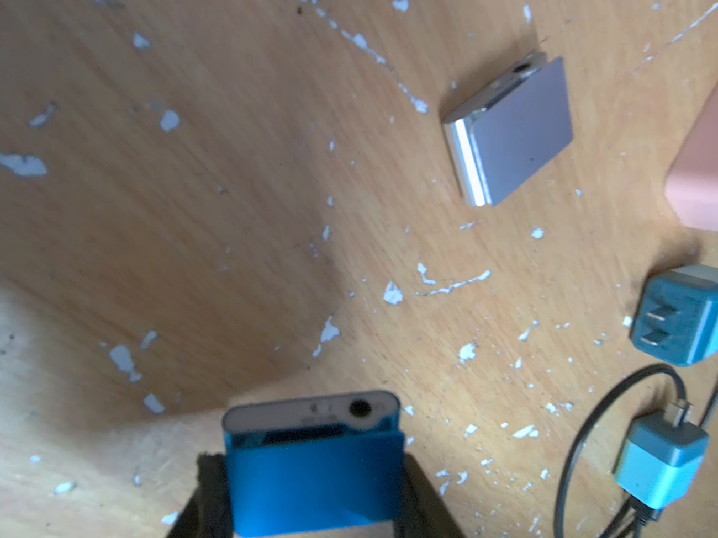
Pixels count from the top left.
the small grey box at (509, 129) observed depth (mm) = 112
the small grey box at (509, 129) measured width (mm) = 42
